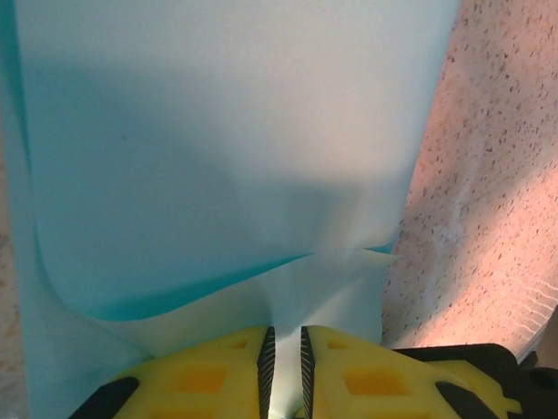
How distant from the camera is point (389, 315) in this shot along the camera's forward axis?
13.2cm

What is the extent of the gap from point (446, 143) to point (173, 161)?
9.1 cm

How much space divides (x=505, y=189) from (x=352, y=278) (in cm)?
10.3

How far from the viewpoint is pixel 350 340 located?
0.257ft

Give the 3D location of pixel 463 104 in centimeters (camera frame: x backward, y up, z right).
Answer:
(-11.3, 3.4, 5.9)

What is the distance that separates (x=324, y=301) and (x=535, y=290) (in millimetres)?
257

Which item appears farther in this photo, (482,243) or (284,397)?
(482,243)

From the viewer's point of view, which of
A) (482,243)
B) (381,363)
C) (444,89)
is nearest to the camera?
(381,363)

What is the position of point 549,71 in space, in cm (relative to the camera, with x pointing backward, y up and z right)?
(-14.5, 5.7, 11.2)

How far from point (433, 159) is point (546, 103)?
0.284 feet

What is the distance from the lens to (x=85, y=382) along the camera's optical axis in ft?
0.212

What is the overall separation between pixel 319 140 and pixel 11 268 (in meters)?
0.060

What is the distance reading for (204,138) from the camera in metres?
0.062

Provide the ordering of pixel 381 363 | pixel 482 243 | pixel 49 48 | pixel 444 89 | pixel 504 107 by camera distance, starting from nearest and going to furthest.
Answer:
pixel 49 48
pixel 381 363
pixel 444 89
pixel 504 107
pixel 482 243

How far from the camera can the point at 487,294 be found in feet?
0.651

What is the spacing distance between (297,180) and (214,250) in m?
0.024

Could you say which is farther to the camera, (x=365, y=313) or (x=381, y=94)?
(x=365, y=313)

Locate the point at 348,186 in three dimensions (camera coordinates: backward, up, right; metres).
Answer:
(-0.090, 0.006, 0.018)

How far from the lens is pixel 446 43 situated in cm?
9.6

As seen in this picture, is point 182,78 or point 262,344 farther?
point 262,344

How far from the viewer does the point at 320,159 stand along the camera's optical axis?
81mm

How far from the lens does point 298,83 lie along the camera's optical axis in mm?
71

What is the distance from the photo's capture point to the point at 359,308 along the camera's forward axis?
0.113m
